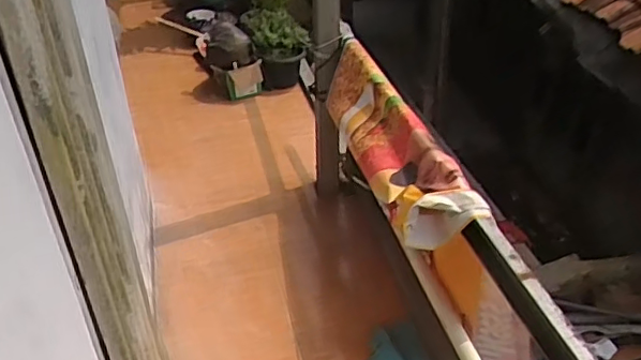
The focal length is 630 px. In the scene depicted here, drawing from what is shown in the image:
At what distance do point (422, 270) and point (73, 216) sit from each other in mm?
1049

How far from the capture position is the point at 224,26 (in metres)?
2.801

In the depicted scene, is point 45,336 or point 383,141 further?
point 383,141

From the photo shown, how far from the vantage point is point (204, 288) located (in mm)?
1903

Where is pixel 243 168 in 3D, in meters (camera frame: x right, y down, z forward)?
(-0.293, -0.043, 2.396)

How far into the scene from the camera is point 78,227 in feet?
2.963

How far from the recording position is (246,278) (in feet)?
6.474

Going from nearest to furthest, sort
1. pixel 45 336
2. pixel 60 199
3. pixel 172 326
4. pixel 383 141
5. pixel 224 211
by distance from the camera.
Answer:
1. pixel 45 336
2. pixel 60 199
3. pixel 383 141
4. pixel 172 326
5. pixel 224 211

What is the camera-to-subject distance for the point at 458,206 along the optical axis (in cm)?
127.3

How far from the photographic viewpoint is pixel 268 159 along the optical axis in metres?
2.558

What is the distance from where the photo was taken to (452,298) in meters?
1.701

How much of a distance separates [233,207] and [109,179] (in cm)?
88.5

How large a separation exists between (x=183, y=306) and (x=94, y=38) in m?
0.783

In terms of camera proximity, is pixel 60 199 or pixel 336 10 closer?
pixel 60 199

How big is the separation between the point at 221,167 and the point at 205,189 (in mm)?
105

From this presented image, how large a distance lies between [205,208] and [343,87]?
0.666 meters

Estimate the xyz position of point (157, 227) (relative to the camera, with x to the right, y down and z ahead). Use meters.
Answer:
(-0.574, 0.167, 2.203)

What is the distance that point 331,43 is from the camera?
6.705ft

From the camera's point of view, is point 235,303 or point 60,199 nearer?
point 60,199

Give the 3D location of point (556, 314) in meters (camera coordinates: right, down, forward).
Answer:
(0.388, 0.221, 1.030)

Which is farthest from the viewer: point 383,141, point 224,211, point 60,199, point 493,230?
point 224,211

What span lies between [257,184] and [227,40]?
0.828 metres

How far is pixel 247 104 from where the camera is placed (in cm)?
282.2
